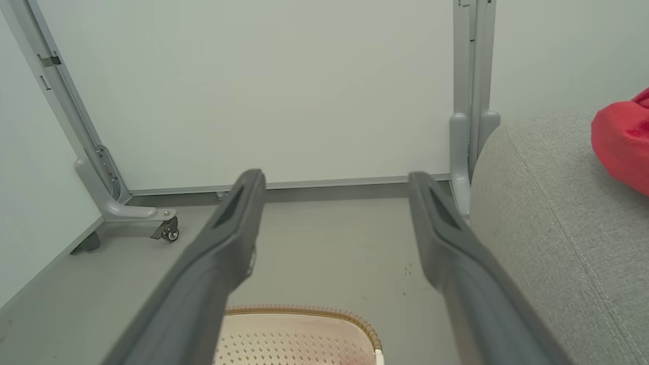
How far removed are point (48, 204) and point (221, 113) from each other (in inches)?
17.95

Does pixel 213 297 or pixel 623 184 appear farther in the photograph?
pixel 623 184

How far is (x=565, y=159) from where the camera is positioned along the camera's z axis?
0.403m

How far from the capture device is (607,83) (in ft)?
2.369

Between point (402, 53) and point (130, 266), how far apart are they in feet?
2.759

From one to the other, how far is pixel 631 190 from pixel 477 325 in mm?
366

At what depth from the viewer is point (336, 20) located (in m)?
0.742

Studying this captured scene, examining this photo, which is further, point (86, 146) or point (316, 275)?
point (86, 146)

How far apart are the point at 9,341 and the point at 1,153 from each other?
41.2 cm

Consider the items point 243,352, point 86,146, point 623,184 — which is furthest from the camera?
point 86,146

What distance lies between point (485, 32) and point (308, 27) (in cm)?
36.8

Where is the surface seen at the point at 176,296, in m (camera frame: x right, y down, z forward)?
(-0.029, 0.022, 0.072)

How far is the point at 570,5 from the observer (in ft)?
2.156

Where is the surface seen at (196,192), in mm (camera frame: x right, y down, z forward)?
(-375, 29, 1062)

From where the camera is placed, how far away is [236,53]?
2.668ft

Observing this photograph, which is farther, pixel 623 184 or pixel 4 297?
pixel 4 297

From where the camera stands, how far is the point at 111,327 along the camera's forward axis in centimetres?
76.4

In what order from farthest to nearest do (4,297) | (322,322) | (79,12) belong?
(79,12)
(4,297)
(322,322)

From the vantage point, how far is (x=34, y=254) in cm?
80.6

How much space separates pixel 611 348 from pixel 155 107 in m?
0.983

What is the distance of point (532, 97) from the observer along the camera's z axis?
0.764m

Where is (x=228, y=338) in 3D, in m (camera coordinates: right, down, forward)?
(-0.147, 0.239, 0.571)

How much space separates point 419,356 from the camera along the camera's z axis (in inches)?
23.86
